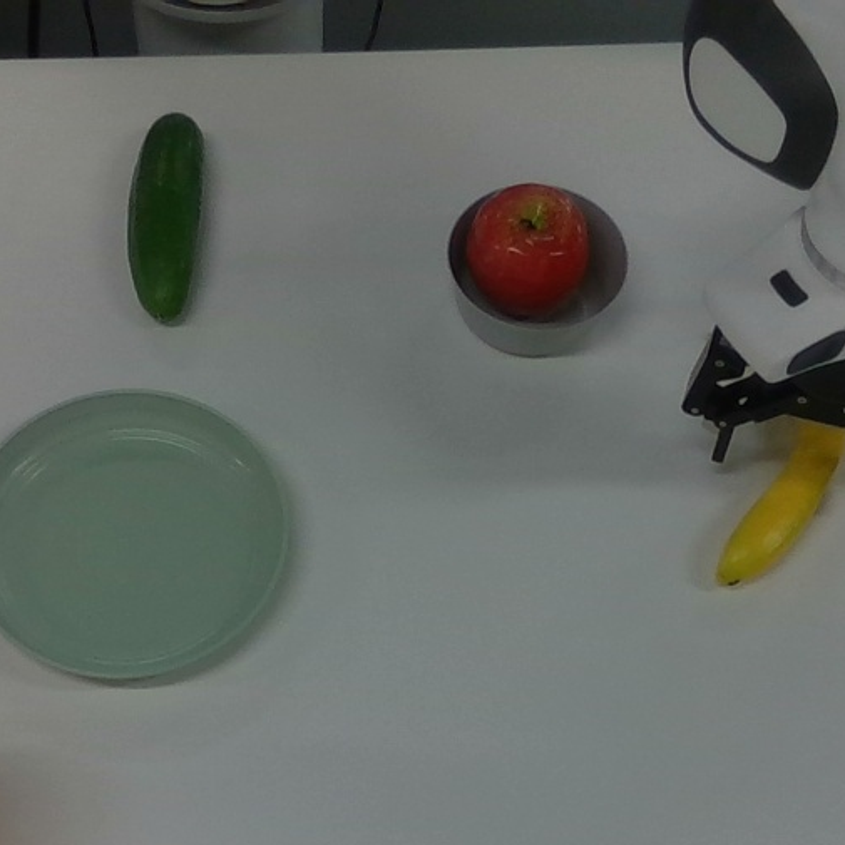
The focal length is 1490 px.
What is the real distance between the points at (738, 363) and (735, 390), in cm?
4.0
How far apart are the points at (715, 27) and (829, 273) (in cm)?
13.0
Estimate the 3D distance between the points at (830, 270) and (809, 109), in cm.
8.5
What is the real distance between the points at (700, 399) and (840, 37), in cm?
26.2
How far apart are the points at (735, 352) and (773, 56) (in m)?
0.203
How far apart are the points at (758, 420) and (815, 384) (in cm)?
7.2
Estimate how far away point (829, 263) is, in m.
0.731
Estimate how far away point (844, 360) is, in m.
0.783
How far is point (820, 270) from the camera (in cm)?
73.8
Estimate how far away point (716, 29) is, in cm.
70.1
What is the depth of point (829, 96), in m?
0.675
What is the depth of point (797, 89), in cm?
68.0
